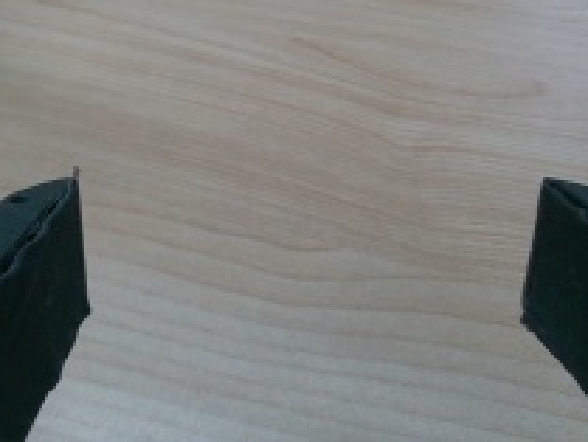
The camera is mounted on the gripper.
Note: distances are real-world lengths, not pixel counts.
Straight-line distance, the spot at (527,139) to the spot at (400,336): 0.093 meters.
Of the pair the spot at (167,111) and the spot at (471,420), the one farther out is the spot at (167,111).
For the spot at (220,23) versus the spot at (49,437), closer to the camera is the spot at (49,437).
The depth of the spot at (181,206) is 0.194 meters.
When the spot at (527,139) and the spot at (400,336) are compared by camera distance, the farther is the spot at (527,139).
